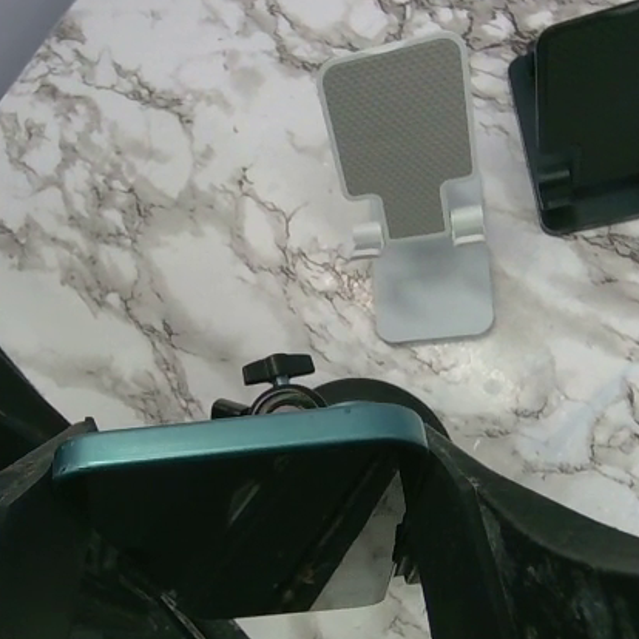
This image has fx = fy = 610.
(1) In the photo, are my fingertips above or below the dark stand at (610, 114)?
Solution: below
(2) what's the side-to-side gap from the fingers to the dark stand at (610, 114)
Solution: 16.4 centimetres to the right
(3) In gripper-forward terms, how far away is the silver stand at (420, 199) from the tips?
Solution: 16.8 centimetres
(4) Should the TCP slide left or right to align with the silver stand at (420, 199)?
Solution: right
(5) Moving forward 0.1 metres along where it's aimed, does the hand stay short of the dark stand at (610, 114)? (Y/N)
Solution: Y
